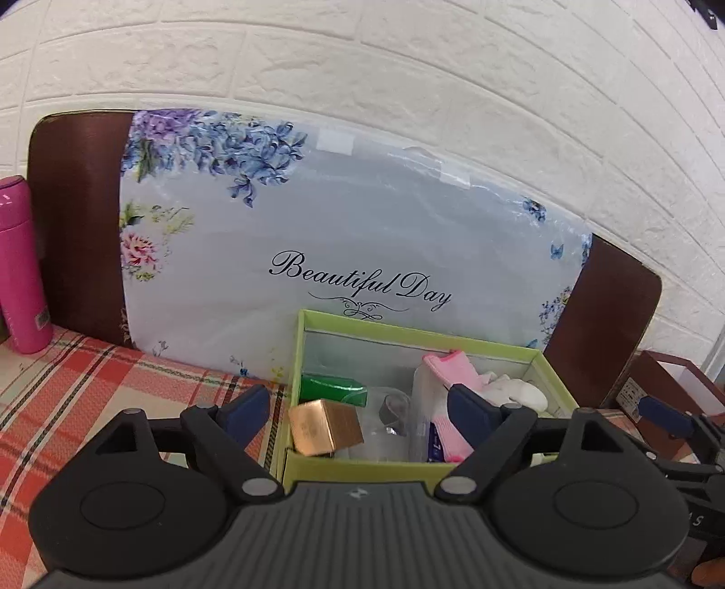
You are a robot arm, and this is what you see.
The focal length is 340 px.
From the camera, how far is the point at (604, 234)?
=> Approximately 325 millimeters
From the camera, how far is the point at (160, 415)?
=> Approximately 252 millimeters
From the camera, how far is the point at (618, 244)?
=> Approximately 332 millimeters
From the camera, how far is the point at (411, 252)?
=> Approximately 293 millimeters
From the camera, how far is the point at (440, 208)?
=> Approximately 277 millimeters
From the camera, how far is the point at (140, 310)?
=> Approximately 295 millimeters
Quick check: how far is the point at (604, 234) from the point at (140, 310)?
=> Approximately 535 millimeters
